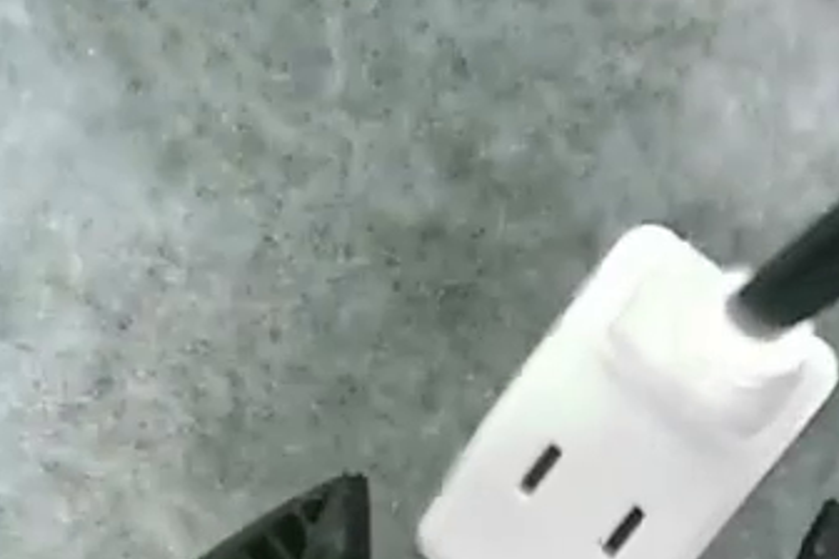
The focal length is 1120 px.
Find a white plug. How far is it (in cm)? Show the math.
Location: (650, 410)
Endpoints: (511, 385), (709, 541)
Apparent size = √((709 - 511)² + (541 - 385)²) = 252 px
Actual size ≈ 2.7 cm
Depth = focal length × actual size / apparent size = 1120 × 2.7 / 252 = 12.0 cm
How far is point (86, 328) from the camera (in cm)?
16.3
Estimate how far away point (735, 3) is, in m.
0.15
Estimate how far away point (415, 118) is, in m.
0.15
